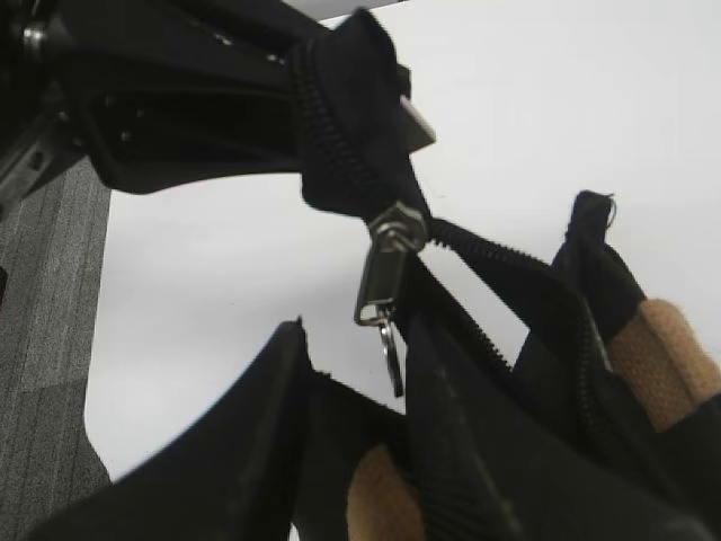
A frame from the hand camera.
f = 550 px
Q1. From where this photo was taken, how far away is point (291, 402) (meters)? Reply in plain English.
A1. Measured from the camera, point (291, 402) is 0.097 meters away.

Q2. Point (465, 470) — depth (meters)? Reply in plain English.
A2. Measured from the camera, point (465, 470) is 0.070 meters away.

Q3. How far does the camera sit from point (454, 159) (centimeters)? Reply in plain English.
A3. Measured from the camera, point (454, 159) is 39.8 centimeters away.

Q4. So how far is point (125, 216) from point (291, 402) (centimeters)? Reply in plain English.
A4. Going straight from point (125, 216) to point (291, 402) covers 38.3 centimeters.

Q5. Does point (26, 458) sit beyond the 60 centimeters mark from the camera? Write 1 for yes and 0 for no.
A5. 1

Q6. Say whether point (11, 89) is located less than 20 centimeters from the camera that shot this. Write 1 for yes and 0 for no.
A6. 1

